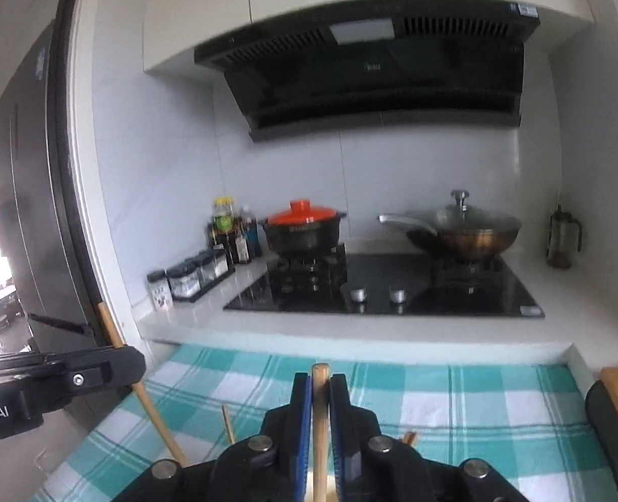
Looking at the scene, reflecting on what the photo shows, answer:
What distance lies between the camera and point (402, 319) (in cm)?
60.0

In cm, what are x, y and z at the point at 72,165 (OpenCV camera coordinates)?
(-58.0, -23.7, 58.6)

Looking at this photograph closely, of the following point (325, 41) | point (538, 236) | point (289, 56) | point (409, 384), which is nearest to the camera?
point (409, 384)

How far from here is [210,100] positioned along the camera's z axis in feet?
3.588

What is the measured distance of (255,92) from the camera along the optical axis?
892 mm

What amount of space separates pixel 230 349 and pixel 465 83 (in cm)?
94.5

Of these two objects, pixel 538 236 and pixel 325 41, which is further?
pixel 538 236

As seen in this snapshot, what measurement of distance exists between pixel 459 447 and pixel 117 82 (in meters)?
1.121

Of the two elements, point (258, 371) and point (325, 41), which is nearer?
point (258, 371)

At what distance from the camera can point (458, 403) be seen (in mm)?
410

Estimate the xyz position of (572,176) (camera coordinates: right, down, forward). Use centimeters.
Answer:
(82.9, -28.4, 71.0)

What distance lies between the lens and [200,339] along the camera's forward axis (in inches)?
26.73

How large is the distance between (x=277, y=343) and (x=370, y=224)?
61.0cm

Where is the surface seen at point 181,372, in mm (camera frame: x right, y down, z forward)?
(-279, 254, 596)

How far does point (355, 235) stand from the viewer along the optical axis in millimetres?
1102

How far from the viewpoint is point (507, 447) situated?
0.994ft

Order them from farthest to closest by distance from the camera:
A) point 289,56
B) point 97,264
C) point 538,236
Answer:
point 538,236, point 289,56, point 97,264

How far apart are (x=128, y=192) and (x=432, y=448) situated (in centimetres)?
90.1

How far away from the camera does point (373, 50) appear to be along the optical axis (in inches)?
28.80

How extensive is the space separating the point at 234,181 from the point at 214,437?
96.8 cm

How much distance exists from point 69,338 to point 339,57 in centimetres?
129.4

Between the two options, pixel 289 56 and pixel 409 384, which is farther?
pixel 289 56

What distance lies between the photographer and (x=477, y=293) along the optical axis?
0.648 m
